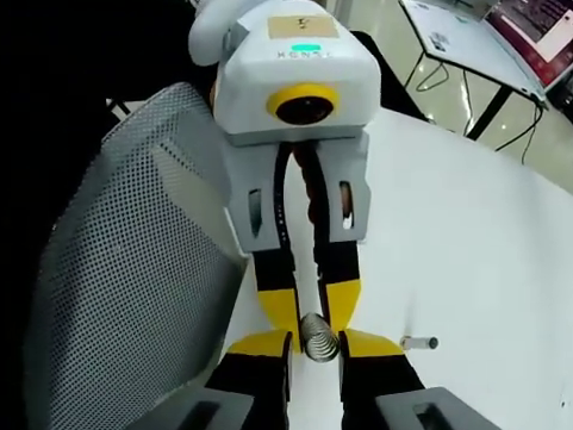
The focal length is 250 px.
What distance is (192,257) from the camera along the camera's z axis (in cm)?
22.5

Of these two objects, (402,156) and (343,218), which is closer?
(343,218)

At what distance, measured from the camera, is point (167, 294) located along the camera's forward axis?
20.1 cm

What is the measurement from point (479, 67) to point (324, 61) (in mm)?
378

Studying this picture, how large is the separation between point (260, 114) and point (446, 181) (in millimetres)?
334

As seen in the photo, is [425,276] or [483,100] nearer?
[425,276]

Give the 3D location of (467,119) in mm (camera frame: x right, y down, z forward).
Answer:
(1385, -766, 1493)

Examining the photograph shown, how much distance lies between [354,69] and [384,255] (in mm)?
232

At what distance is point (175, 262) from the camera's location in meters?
0.208

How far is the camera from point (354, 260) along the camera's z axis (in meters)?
0.141

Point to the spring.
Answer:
[319, 337]

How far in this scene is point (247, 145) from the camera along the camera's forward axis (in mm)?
132

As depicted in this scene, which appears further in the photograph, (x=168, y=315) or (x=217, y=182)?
(x=217, y=182)

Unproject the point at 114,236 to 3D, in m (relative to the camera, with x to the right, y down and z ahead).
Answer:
(-0.127, 0.014, 0.155)

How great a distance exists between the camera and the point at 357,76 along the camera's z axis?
0.080m

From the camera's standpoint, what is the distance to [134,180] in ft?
0.539

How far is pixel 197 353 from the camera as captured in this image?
0.757 ft

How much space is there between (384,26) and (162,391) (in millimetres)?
2824
